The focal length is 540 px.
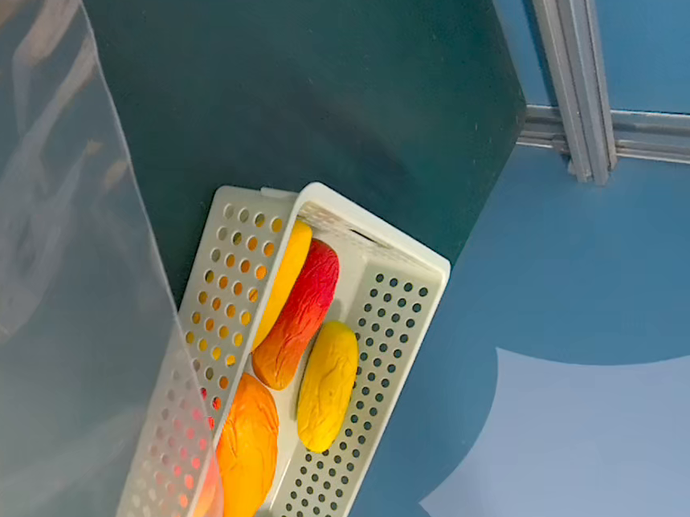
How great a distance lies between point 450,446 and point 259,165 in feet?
1.476

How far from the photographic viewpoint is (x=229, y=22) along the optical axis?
1.197ft

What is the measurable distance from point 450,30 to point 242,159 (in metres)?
0.259

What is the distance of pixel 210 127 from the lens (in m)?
0.373

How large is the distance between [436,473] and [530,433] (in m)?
0.112

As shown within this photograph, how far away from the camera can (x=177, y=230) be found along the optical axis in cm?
37.0

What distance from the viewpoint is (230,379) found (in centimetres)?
34.3

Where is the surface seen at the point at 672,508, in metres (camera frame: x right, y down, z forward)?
(0.312, 0.238, 0.627)

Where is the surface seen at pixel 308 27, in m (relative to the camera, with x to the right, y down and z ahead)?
(-0.032, -0.149, 0.426)

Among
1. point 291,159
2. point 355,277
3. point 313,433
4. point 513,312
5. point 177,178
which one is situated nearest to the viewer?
point 177,178

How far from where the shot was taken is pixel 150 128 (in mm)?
332

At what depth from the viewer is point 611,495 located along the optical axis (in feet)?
2.121

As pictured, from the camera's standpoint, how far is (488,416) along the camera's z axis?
708mm

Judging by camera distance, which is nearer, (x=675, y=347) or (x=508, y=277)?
(x=675, y=347)

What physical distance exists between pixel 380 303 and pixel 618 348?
0.286 meters

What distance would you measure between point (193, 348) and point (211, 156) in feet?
0.409

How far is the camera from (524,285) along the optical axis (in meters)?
0.736

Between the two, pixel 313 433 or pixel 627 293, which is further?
pixel 627 293

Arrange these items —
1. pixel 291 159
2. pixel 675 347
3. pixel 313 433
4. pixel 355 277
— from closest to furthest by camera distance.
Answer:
pixel 291 159
pixel 313 433
pixel 355 277
pixel 675 347

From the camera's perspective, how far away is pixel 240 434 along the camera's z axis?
408mm

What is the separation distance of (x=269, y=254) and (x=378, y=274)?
8.88 inches

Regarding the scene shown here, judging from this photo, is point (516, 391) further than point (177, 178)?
Yes

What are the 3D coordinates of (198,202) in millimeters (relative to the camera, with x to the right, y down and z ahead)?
(-103, -37, 380)
